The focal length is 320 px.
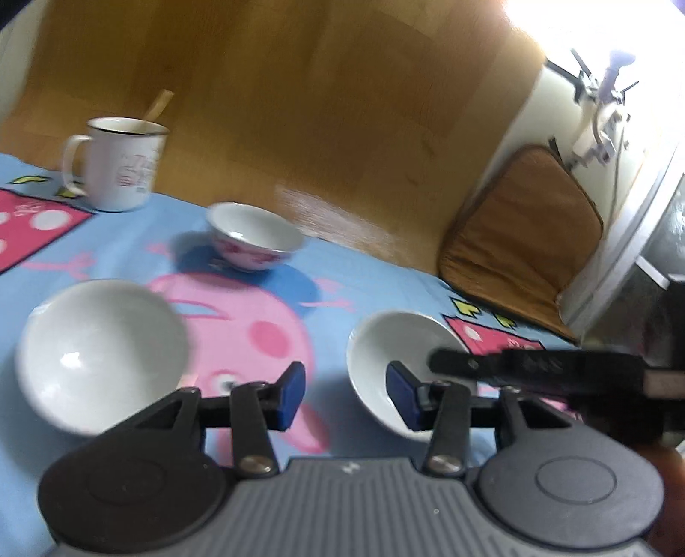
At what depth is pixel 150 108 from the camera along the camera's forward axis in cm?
30.0

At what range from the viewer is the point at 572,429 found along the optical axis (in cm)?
6.2

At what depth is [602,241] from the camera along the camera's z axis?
57.3 cm

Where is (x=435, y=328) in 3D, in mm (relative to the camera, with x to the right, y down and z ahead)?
(54, 21, 196)

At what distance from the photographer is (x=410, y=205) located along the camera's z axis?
461 millimetres

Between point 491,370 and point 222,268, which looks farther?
point 222,268

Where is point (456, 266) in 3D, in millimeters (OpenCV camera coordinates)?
(173, -46, 501)

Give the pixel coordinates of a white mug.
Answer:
(120, 166)

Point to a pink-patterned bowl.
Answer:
(253, 235)

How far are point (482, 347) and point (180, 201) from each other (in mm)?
389

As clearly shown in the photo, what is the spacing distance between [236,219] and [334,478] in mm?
268

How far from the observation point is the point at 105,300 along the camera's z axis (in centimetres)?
13.4

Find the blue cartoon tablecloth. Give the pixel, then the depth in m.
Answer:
(129, 239), 0.227 m

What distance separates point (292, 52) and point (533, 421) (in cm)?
41.9

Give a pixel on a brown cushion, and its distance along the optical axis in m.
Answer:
[522, 239], 0.505 m

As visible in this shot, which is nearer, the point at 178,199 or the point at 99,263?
the point at 99,263

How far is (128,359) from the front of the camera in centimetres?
13.6

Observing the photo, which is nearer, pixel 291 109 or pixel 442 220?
pixel 291 109

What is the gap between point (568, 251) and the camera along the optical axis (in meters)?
0.544

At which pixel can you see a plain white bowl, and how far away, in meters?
(99, 347), 0.128 meters

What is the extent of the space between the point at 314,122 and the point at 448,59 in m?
0.204

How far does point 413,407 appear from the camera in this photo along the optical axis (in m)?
0.099
